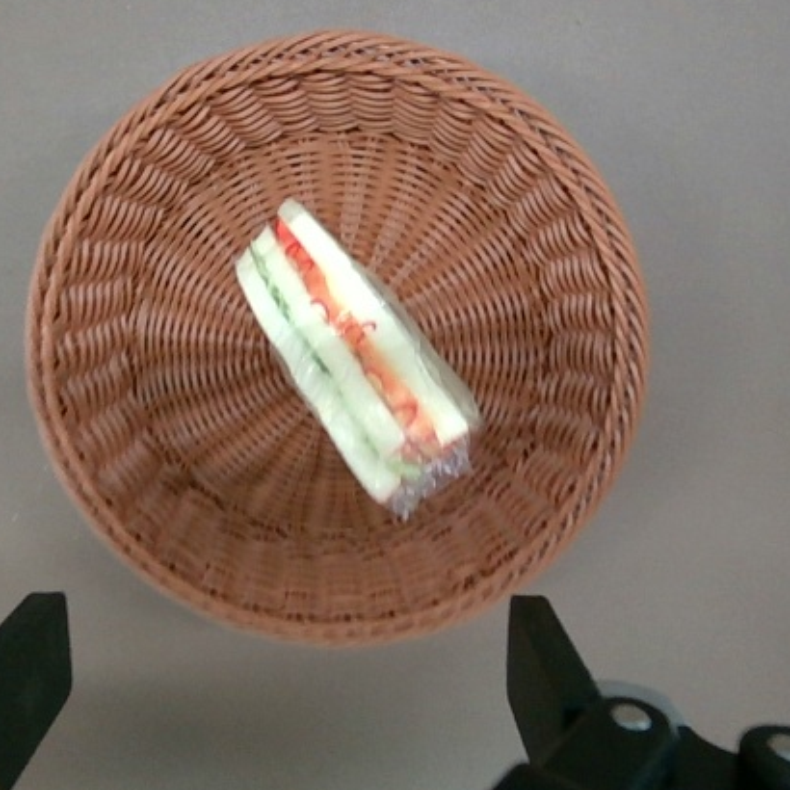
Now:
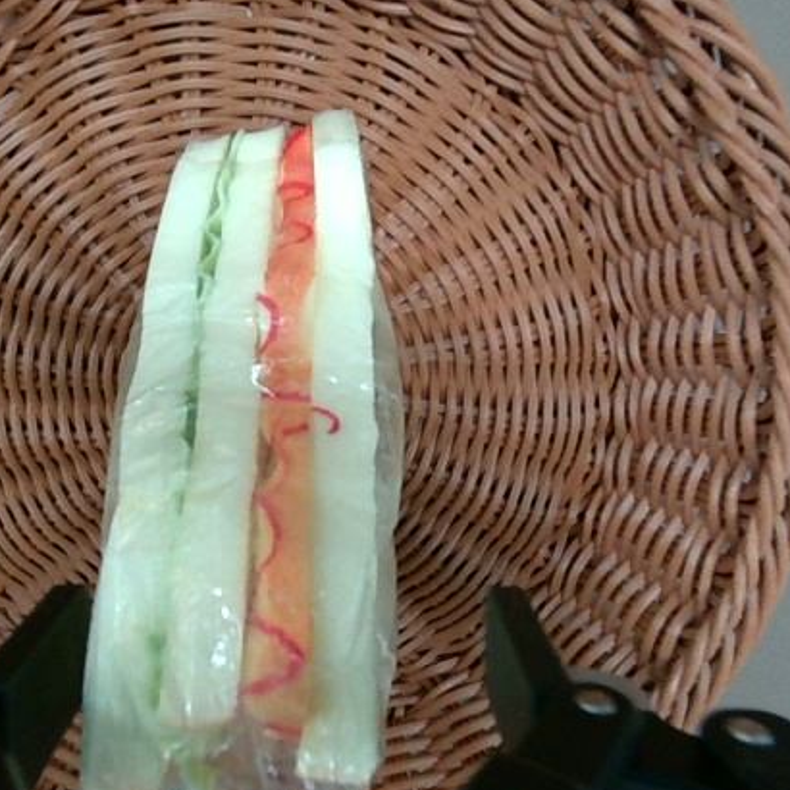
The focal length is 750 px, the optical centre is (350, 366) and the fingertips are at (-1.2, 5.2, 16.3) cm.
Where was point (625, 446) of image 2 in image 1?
[531, 241]
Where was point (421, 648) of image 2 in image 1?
[514, 411]
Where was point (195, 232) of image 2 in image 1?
[267, 297]
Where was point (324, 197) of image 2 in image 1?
[306, 242]
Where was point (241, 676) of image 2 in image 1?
[400, 427]
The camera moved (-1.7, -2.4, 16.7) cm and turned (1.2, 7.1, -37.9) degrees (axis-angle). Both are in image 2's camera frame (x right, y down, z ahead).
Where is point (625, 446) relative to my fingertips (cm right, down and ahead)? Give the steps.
In image 1: (531, 241)
Lens distortion: small
Without the rotation = (531, 241) rotated by (-1.2, -7.1, 37.9) degrees = (473, 363)
Parallax in x = 473 - 625 = -152 px
Pixels from centre = 473 - 350 = 123 px
Depth = (focal length * move right - pixels from centre * move ahead) / parallax = (750 * (-1.7) - 123 * 16.7) / (-152) = (-1275 - 2054.1) / (-152) = -3329.1 / (-152) = 21.9 cm
Right of the camera = (x - centre x) * depth / focal length = (625 - 350) * 21.9 / 750 = 8.0 cm
Down from the camera = (y - centre y) * depth / focal length = (446 - 366) * 21.9 / 750 = 2.3 cm
From the fingertips = (right, down, depth) - fingertips = (8.0, 2.3, 21.9) - (-1.2, 5.2, 16.3) = (9.2, -2.9, 5.6) cm
Between the fingers? no
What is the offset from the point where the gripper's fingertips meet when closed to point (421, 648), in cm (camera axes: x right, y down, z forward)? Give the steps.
In image 1: (514, 411)
Lens distortion: small
Without the rotation = (514, 411) rotated by (-1.2, -7.1, 37.9) degrees = (360, 486)
Parallax in y = 486 - 648 = -162 px
Pixels from centre = 486 - 366 = 120 px
Depth = (focal length * move down - pixels from centre * move ahead) / parallax = (750 * (-2.4) - 120 * 16.7) / (-162) = (-1800 - 2004) / (-162) = -3804 / (-162) = 23.5 cm
Right of the camera = (x - centre x) * depth / focal length = (421 - 350) * 23.5 / 750 = 2.2 cm
Down from the camera = (y - centre y) * depth / focal length = (648 - 366) * 23.5 / 750 = 8.8 cm
From the fingertips = (right, down, depth) - fingertips = (2.2, 8.8, 23.5) - (-1.2, 5.2, 16.3) = (3.4, 3.6, 7.2) cm
Between the fingers? no
